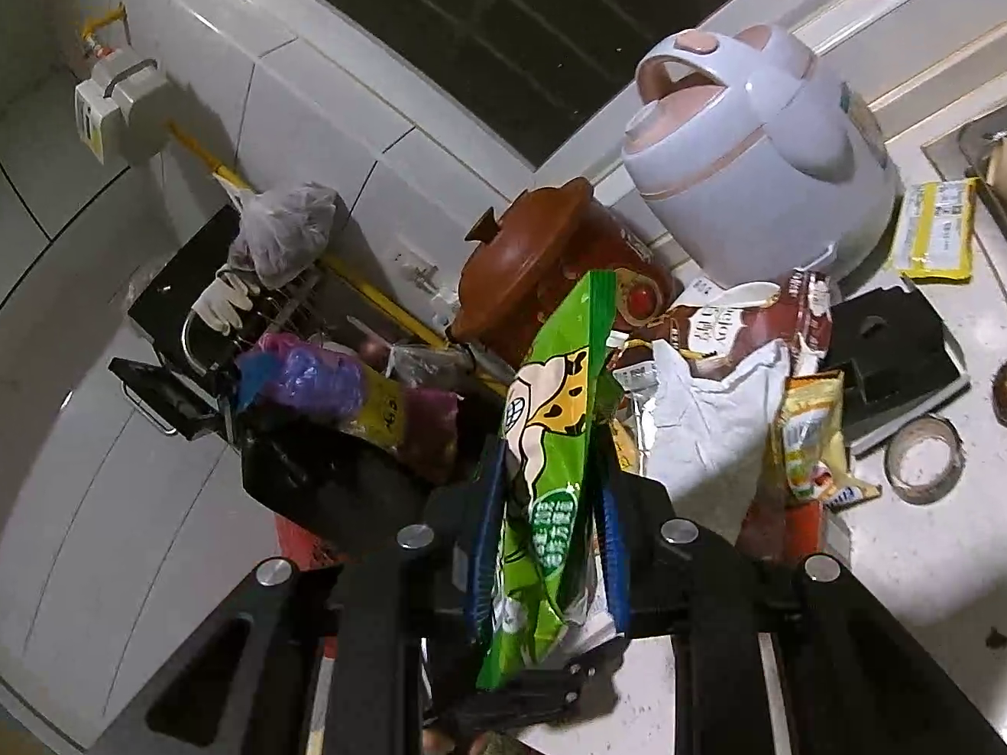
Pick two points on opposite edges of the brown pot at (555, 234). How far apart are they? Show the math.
Actual size ≈ 21.0 cm
Edges: (460, 299), (638, 240)
Size in pixels = √((638 - 460)² + (299 - 240)²) = 188 px
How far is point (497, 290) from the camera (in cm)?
47.6
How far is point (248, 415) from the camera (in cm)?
59.3
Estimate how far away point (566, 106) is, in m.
0.82
